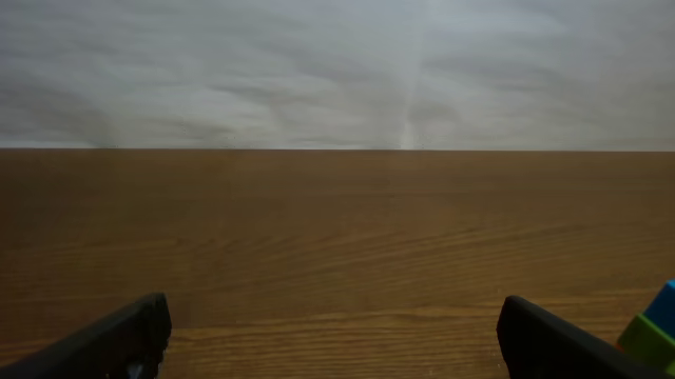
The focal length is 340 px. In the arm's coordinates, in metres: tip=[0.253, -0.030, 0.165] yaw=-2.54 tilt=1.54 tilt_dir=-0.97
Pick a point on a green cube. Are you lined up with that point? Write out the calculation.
Green cube: pixel (643, 339)
Spot straight below the gripper: below the image
Offset right in the image: about 0.209 m
Offset up in the image: about 0.096 m
Image right, in the arm's axes = (cos(yaw), sin(yaw)) = (cos(-2.54), sin(-2.54)) = (-0.824, -0.566)
Image up, in the arm's axes = (-sin(yaw), cos(yaw)) = (0.566, -0.824)
Move = offset right * image right + offset up * image up = 0.209 * (-0.824, -0.566) + 0.096 * (0.566, -0.824) = (-0.118, -0.197) m
Goal = tip + move = (0.253, -0.030) + (-0.118, -0.197) = (0.135, -0.227) m
Length of the move = sqrt((-0.118)^2 + (-0.197)^2) = 0.230 m
Lined up (within 0.02 m)? 0.230 >= 0.02, so no
